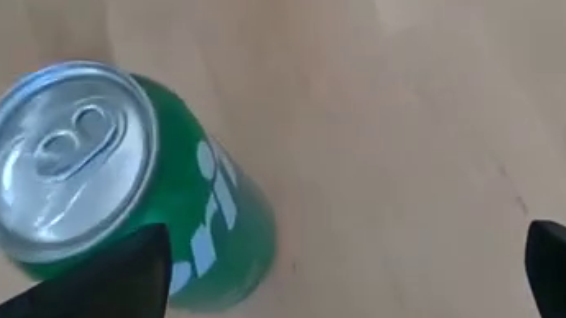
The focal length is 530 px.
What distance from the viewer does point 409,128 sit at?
0.248 metres

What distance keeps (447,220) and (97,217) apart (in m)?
0.153

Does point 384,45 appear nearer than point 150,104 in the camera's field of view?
No

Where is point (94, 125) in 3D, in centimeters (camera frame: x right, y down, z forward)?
(-4.9, -0.9, 14.1)

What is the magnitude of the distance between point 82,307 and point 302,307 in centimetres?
17.0

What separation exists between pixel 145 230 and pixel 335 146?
162 millimetres

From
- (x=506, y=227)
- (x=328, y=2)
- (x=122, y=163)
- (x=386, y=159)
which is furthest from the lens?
(x=328, y=2)

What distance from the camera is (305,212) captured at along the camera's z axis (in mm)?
245

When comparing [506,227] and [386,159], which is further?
[386,159]

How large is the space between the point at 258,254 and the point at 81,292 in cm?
14.6

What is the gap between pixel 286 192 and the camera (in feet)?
0.820

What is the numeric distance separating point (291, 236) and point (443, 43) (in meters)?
0.120

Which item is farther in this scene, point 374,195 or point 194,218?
point 374,195

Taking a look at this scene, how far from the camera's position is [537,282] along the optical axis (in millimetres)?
102

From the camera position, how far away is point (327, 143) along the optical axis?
0.833ft

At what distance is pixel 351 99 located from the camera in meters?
0.259

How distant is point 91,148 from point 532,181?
0.599 feet

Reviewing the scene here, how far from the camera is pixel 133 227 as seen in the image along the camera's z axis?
0.136 metres

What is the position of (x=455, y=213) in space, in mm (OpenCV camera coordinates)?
(76, 24, 231)

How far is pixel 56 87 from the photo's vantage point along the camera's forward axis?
0.146 meters

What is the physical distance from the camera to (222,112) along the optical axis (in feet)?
0.891

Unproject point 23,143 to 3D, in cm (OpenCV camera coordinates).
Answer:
(-6.8, -0.4, 14.2)

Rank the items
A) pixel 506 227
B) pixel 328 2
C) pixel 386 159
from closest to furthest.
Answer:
pixel 506 227 → pixel 386 159 → pixel 328 2
